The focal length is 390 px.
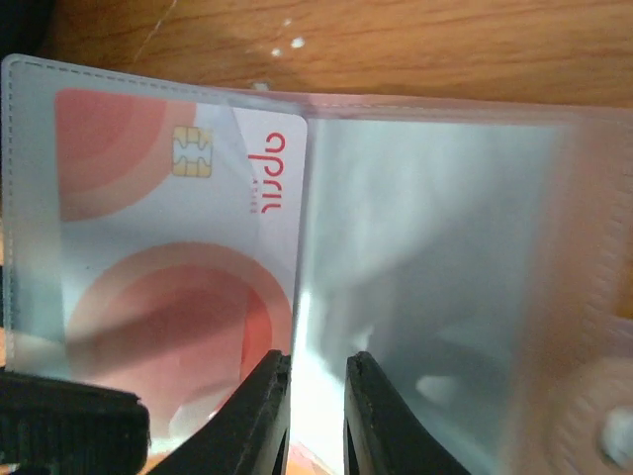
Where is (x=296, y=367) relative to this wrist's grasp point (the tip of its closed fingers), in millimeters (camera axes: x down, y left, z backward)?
(5, 7, -15)

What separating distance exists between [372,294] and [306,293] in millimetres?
19

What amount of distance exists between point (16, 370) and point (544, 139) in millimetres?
118

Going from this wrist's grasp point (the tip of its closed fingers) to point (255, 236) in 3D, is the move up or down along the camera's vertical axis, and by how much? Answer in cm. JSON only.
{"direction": "up", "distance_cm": 3.2}

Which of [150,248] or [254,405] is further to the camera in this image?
[150,248]

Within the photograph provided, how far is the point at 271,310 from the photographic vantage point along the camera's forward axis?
0.103 m

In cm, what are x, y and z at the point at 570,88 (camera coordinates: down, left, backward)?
(-3.1, -5.3, -8.0)

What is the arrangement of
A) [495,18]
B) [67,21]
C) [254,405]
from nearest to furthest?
[254,405] → [495,18] → [67,21]

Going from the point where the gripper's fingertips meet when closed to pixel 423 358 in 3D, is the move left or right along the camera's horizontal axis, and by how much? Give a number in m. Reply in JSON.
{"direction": "right", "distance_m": 0.025}

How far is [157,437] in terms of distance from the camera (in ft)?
0.306

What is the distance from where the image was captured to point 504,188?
8.5cm

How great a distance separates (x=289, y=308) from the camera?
10.5 cm

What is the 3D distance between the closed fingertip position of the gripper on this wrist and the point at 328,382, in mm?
15

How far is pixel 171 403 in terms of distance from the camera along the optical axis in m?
0.094

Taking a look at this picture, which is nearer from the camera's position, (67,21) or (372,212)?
(372,212)

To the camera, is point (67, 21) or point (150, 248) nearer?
point (150, 248)

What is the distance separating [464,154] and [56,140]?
86 mm

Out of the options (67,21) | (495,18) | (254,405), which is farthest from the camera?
(67,21)

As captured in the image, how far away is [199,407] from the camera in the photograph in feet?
0.323

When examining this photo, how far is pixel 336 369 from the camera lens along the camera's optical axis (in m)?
0.105

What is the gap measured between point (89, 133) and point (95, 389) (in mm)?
50

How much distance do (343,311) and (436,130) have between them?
1.99 inches

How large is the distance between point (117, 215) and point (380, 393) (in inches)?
2.57

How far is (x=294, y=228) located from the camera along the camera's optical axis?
0.100 metres

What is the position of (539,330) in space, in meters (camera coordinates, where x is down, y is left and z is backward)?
(0.021, -0.050, -0.086)

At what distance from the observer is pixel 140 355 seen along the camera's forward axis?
89mm

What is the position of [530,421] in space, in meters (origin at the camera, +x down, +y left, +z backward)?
(0.043, -0.050, -0.089)
